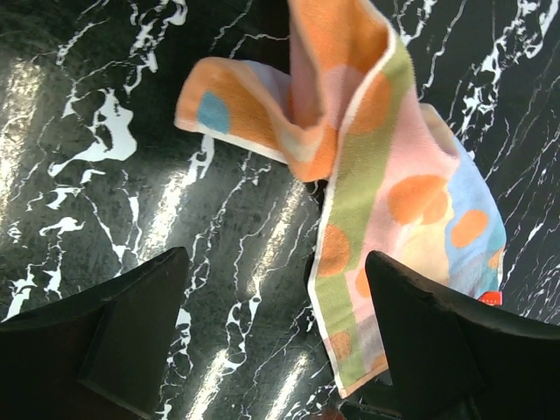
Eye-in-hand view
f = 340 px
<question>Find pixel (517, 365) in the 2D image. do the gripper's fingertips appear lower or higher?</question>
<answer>higher</answer>
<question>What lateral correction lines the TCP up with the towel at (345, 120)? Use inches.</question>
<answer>1.7 right</answer>
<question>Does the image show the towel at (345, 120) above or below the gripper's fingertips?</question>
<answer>above</answer>
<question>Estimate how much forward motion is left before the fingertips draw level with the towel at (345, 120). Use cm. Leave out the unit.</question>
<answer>10.7</answer>
